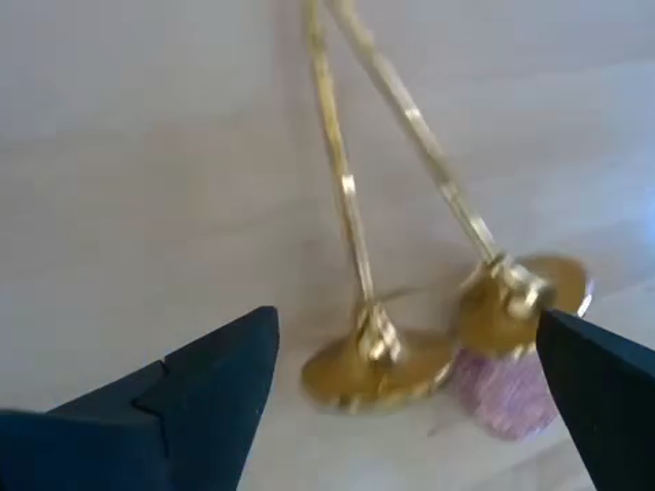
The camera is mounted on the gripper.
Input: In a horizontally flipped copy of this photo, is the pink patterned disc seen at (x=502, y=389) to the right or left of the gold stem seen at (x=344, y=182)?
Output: left
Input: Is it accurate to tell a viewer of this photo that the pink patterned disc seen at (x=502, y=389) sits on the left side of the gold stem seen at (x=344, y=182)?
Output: no
